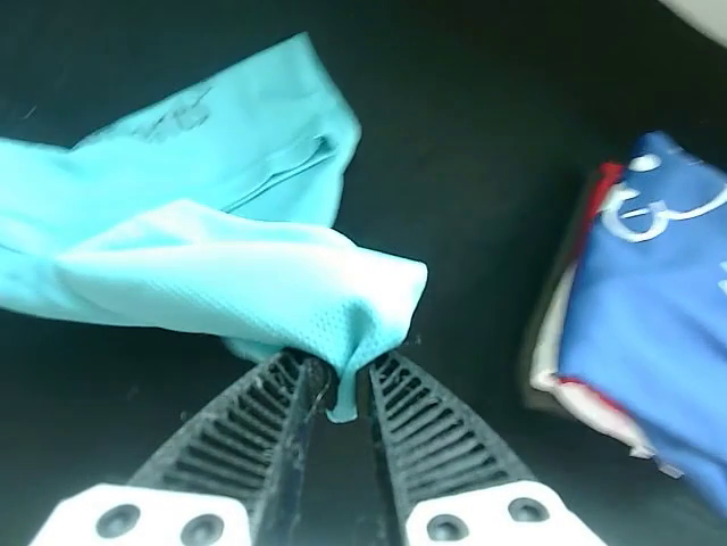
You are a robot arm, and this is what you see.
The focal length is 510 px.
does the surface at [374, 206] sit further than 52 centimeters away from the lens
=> No.
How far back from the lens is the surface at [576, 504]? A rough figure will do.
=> Its depth is about 33 centimeters.
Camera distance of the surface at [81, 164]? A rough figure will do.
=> Roughly 28 centimeters.
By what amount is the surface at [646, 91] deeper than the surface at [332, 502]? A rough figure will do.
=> About 6 centimeters further away.
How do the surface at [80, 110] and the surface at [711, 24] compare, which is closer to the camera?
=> The surface at [80, 110].
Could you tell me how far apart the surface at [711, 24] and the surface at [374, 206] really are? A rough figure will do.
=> Roughly 28 centimeters.
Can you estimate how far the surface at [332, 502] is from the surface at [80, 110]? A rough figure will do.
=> 28 centimeters
